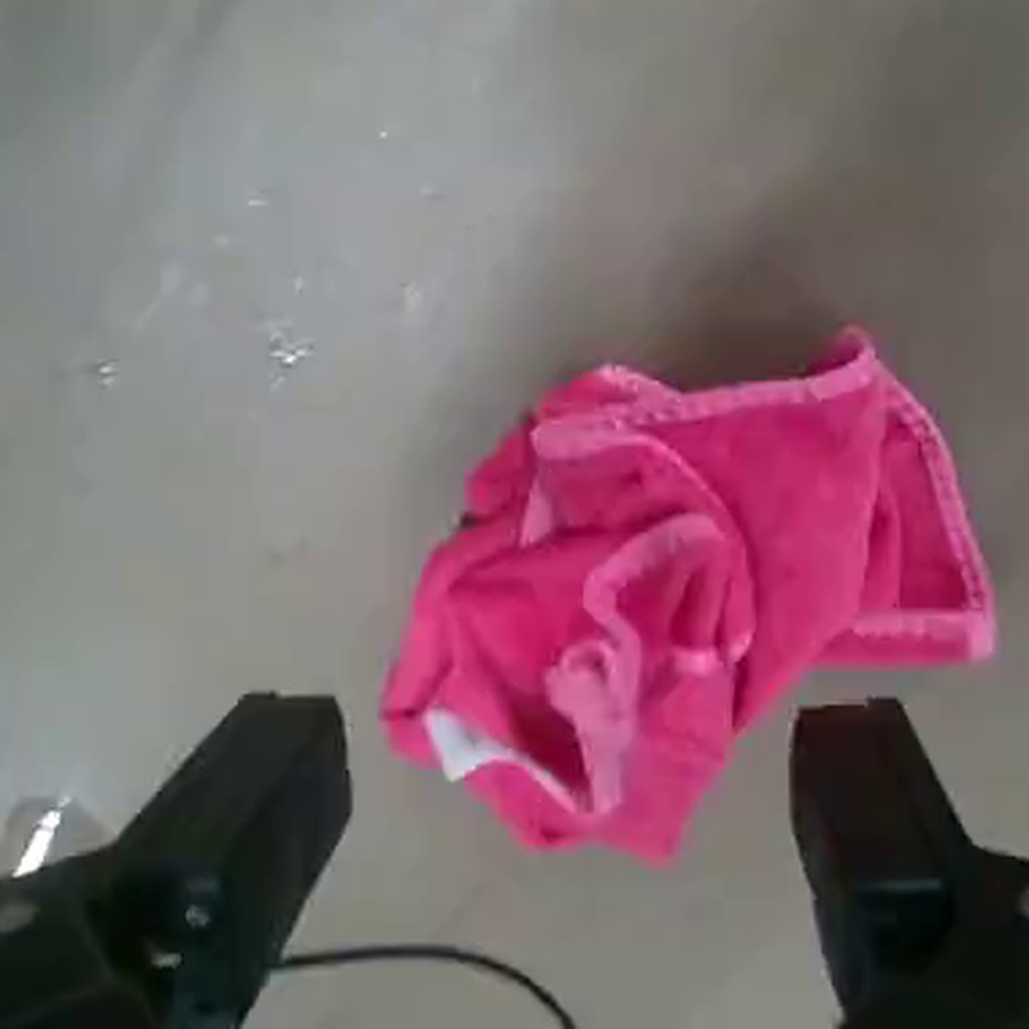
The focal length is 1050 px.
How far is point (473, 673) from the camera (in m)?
0.22
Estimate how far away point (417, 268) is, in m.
0.23
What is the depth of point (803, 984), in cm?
29.7
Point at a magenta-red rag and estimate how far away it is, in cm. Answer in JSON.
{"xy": [671, 549], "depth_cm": 20.7}
